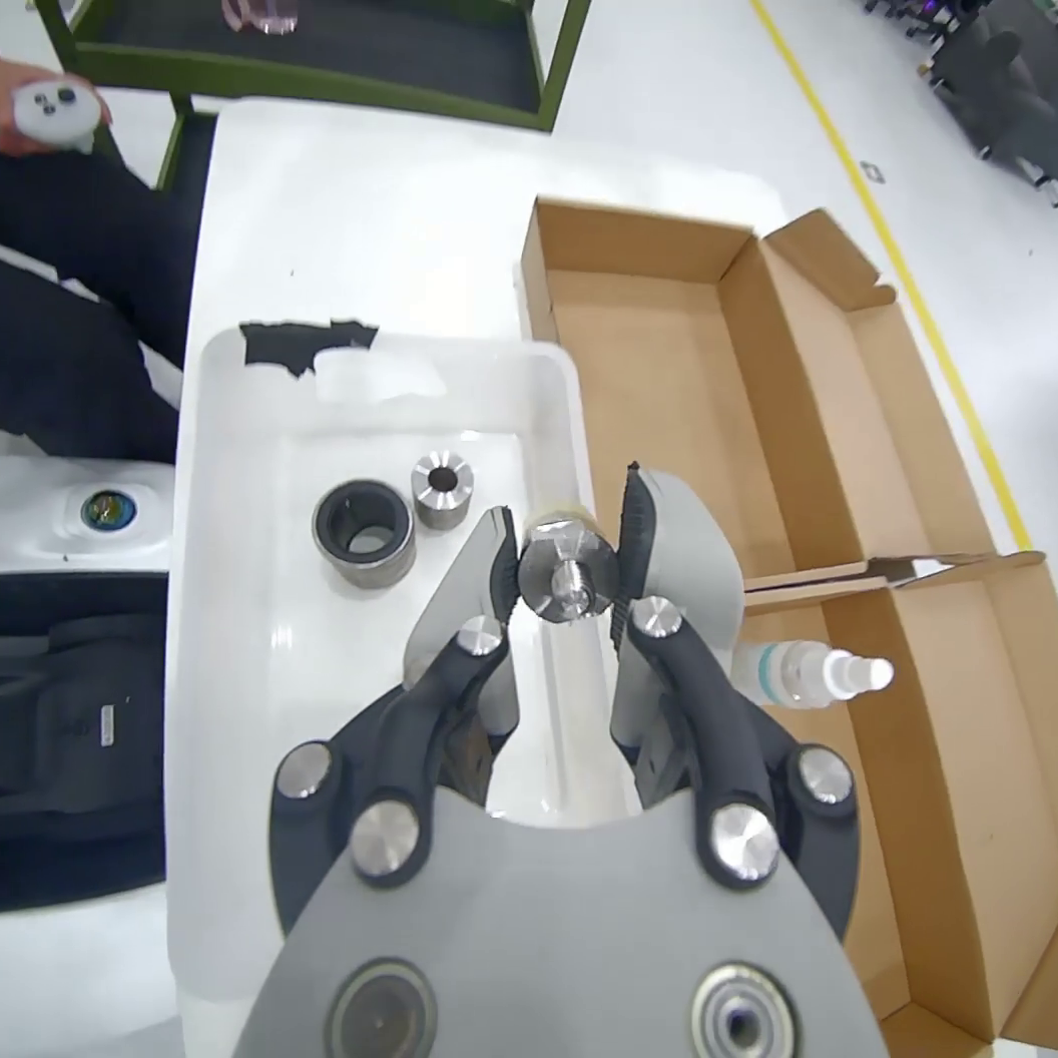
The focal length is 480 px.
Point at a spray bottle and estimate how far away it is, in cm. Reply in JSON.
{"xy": [813, 672], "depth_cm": 26.1}
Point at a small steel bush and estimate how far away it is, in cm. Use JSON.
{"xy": [441, 489], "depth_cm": 31.2}
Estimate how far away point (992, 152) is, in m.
2.429
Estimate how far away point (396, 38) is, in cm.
74.5
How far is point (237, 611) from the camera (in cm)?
27.8
